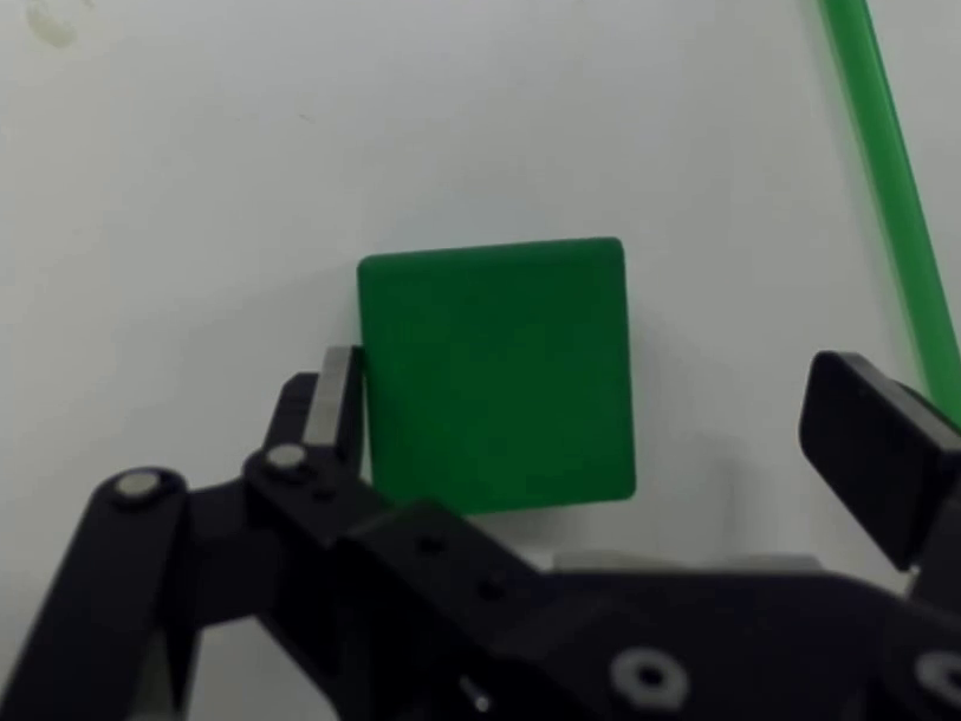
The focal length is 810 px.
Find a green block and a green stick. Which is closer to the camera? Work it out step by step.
Green block: at (497, 350), depth ≈ 15.9 cm
Green stick: at (896, 216), depth ≈ 20.0 cm
Depths: 15.9 < 20.0
Closer: green block
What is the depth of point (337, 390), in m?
0.14
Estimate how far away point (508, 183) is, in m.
0.20
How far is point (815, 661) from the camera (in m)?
0.08
